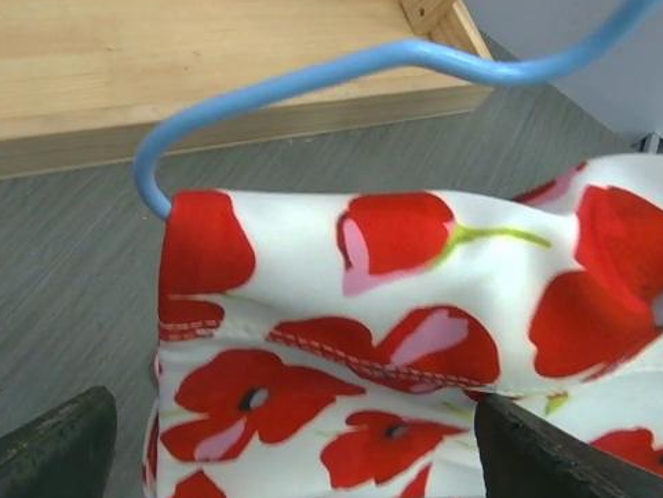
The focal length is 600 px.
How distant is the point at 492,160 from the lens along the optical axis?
1.821 feet

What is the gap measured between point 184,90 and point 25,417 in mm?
249

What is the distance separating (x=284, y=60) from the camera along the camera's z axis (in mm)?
482

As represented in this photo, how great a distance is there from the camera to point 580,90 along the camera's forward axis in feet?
2.016

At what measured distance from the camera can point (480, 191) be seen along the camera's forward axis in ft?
1.767

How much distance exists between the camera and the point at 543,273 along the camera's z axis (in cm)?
12.7

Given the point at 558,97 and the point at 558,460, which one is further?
the point at 558,97

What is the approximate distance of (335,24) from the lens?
20.19 inches

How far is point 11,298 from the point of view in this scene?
14.45 inches

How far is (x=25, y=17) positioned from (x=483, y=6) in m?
0.431

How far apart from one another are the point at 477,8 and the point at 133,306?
459 mm

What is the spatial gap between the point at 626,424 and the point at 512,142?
0.446 m

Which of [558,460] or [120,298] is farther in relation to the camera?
[120,298]

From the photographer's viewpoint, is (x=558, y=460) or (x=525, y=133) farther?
(x=525, y=133)

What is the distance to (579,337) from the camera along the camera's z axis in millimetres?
131

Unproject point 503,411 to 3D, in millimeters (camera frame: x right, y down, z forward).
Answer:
(34, 32, 121)

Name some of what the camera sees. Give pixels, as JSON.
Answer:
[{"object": "skirt", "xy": [379, 315]}]

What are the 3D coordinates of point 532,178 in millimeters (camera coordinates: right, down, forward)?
(189, -66, 568)
